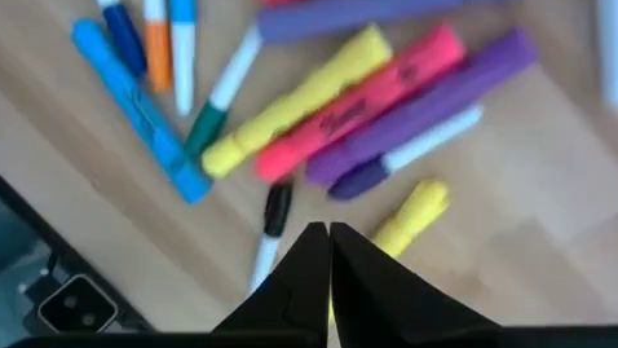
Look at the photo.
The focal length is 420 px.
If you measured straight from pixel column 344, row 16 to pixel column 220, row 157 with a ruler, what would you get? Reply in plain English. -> As the crow flies, pixel column 344, row 16 to pixel column 220, row 157 is 101 mm.
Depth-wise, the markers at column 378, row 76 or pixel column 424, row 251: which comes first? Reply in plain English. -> Between the markers at column 378, row 76 and pixel column 424, row 251, the one that comes first in depth is the markers at column 378, row 76.
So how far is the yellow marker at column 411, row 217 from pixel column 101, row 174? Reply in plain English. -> Measured point to point, the yellow marker at column 411, row 217 and pixel column 101, row 174 are 207 mm apart.
